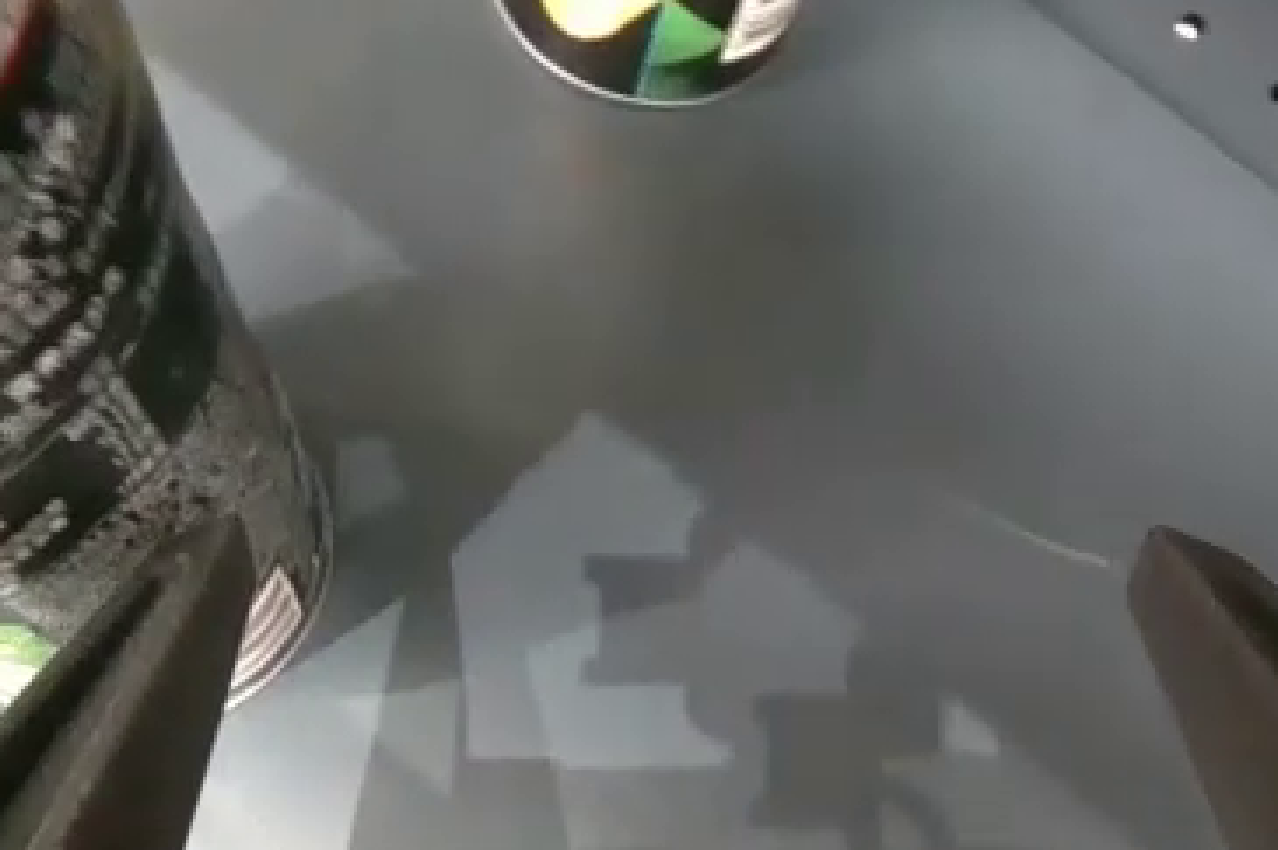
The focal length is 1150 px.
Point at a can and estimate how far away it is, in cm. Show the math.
Position in the image: (660, 33)
Edge pixels: (519, 34), (782, 34)
Apparent size = 782 - 519 = 263 px
True size ~ 6.1 cm
Distance = focal length * true size / apparent size = 1150 * 6.1 / 263 = 26.7 cm
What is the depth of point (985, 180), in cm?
28.3
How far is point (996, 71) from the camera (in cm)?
29.4
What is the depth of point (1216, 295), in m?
0.282
